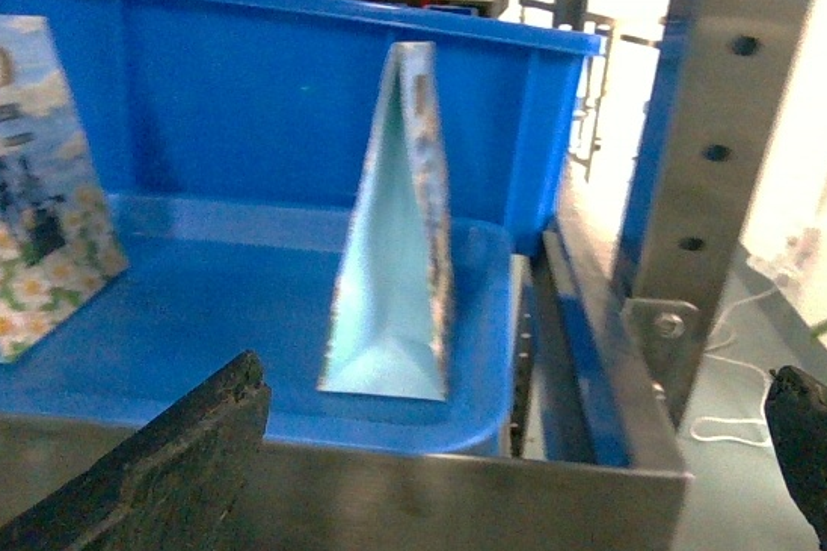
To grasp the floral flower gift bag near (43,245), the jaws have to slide left.
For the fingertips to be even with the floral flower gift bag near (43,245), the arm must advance 7.6 inches.
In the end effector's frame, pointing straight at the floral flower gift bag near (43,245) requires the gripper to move down.
